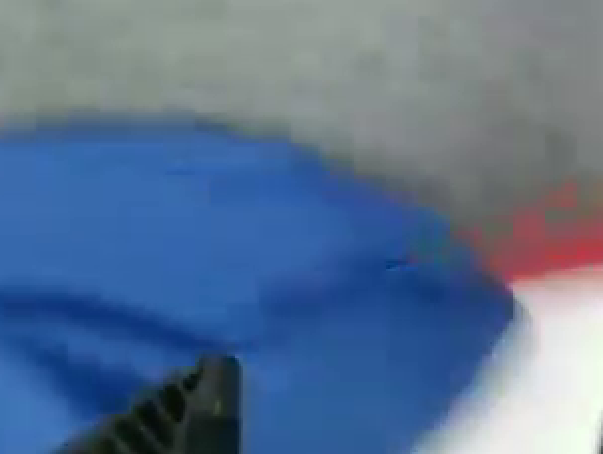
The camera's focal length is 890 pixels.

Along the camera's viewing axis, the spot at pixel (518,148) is 348 mm out.
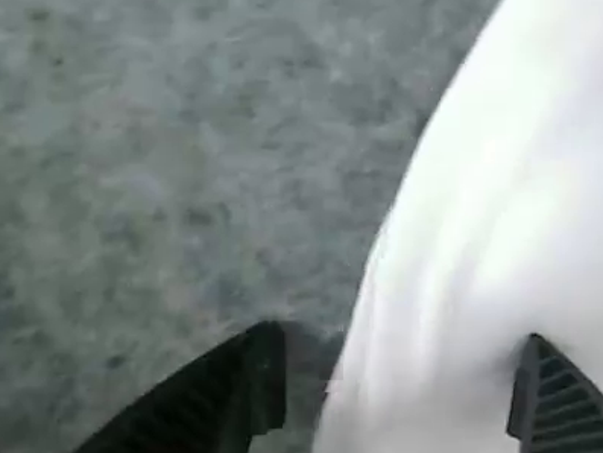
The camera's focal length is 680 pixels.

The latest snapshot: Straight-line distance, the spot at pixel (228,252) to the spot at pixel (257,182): 14 mm.
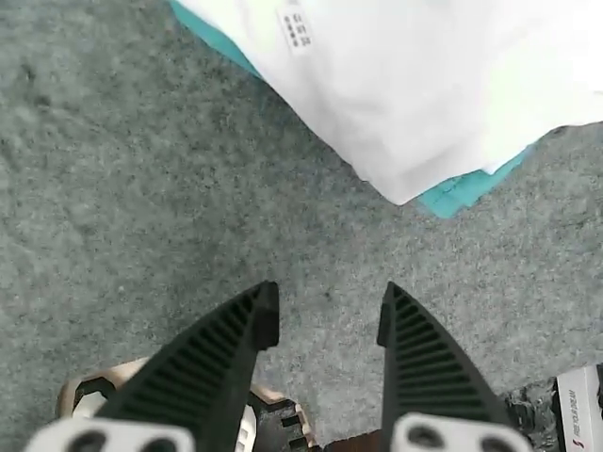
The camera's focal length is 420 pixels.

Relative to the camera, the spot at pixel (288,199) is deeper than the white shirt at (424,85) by 91 mm.
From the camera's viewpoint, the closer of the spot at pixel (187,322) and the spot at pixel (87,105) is the spot at pixel (87,105).
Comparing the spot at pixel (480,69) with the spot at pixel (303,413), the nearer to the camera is the spot at pixel (480,69).
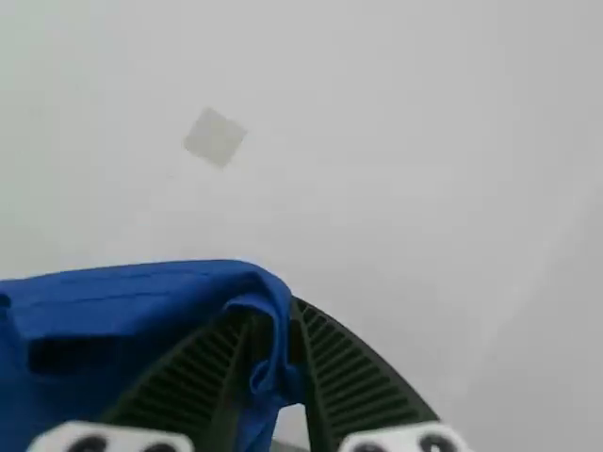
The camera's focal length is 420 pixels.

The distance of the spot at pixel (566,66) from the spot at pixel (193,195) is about 556 mm.
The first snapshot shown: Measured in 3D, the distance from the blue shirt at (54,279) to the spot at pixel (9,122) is 55 mm.
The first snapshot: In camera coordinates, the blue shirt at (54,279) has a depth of 304 mm.
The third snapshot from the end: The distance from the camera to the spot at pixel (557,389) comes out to 102 mm.
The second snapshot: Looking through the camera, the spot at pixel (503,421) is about 125 mm away.
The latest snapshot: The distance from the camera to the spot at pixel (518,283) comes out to 679 mm.
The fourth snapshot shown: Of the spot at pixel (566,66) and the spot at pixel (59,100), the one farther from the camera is the spot at pixel (566,66).
